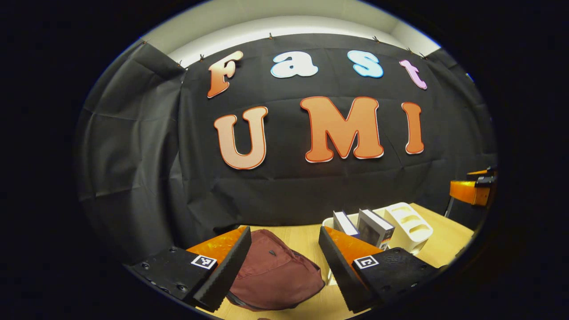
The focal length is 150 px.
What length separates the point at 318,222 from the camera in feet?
2.255

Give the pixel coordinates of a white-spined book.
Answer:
(344, 222)

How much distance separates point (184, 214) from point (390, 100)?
4.158ft

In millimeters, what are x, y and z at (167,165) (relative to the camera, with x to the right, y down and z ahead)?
(-636, 12, 586)

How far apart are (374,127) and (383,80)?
0.298 m

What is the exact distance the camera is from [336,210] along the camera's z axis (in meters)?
0.655

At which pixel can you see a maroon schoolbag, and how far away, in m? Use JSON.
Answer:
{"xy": [275, 271], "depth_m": 0.324}

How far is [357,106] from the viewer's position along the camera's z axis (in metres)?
0.522

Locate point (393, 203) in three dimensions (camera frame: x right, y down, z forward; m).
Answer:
(0.598, 0.248, 0.578)

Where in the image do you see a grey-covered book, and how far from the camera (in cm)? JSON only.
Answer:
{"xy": [375, 229], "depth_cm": 27.5}

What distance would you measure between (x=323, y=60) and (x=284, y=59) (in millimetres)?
198

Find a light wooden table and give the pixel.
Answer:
(444, 231)

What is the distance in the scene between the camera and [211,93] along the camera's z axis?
63.0 centimetres

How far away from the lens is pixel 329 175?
2.043ft

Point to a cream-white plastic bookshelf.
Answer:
(409, 224)

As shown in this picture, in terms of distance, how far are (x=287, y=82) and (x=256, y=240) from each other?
793mm

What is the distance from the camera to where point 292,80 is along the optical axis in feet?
1.855

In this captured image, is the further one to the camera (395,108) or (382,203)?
(382,203)

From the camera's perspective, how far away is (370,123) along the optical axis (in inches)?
20.60

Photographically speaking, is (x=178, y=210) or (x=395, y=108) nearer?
(x=395, y=108)

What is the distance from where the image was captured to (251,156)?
657mm

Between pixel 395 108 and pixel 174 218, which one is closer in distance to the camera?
pixel 395 108
